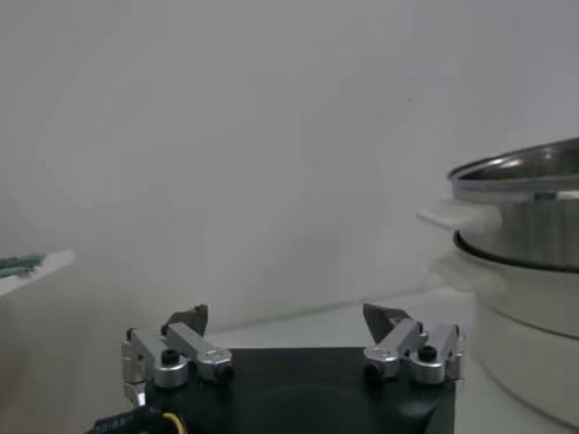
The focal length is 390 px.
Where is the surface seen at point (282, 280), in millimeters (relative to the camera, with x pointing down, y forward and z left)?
(114, 699, 14)

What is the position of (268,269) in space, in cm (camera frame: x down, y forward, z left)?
(9.4, 69.7, 4.0)

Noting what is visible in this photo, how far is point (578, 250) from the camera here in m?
0.295

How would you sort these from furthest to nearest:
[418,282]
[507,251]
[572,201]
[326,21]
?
[418,282] → [326,21] → [507,251] → [572,201]

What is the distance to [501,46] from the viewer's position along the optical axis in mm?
633

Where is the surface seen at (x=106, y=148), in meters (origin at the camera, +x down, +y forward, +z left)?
(-0.123, 0.673, 0.328)

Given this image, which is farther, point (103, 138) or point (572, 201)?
point (103, 138)

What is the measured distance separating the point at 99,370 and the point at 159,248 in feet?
0.938

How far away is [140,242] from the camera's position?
0.697 metres

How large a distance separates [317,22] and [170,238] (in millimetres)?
446

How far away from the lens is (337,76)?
0.645 metres

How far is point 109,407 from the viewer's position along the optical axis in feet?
2.461

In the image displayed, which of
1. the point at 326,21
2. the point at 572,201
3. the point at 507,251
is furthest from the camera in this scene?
the point at 326,21

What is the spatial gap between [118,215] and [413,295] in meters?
0.545

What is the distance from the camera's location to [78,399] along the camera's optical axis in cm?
74.9

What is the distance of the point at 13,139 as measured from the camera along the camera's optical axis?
67.6cm

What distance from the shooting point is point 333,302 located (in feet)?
2.300

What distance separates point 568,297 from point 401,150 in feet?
1.287

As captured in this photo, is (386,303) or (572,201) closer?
(572,201)

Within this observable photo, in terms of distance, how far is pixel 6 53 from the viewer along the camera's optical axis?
25.73 inches

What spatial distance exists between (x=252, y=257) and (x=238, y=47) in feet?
1.177

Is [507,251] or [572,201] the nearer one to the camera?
[572,201]

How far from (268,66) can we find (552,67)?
453 millimetres
